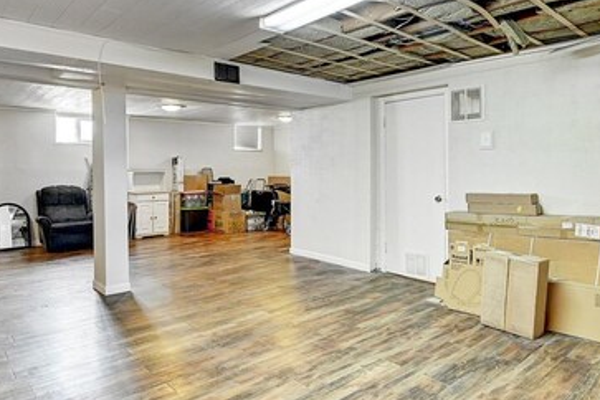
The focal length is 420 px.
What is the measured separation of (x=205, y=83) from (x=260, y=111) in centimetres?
328

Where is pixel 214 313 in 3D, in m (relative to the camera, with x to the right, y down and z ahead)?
(-0.80, 1.01, 3.86)

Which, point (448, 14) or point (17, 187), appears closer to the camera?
point (448, 14)

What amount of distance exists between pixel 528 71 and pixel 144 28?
3.52 metres

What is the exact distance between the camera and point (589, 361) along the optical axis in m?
3.16

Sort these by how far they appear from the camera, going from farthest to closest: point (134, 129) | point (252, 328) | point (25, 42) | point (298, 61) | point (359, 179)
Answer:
point (134, 129), point (359, 179), point (298, 61), point (252, 328), point (25, 42)

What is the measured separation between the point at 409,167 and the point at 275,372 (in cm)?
318

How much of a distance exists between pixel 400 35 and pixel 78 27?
2.53 meters

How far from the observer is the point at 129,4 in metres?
2.59

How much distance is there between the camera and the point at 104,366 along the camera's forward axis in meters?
2.79

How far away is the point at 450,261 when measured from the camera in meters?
4.27

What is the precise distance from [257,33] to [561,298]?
10.3 feet

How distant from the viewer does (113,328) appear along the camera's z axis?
11.2 feet

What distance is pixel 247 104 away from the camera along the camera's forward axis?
19.5 feet

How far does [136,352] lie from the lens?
300 cm

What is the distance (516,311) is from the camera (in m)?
3.56

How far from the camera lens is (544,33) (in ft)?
12.2

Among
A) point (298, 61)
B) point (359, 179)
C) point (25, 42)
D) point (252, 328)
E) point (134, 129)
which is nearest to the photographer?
point (25, 42)

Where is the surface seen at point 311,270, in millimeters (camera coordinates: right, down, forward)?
(104, 875, 5531)

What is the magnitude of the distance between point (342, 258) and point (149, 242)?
371cm

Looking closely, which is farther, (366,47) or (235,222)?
(235,222)

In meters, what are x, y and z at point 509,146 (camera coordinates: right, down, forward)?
(2.01, -0.54, 4.37)

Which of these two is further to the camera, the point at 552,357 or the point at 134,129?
the point at 134,129
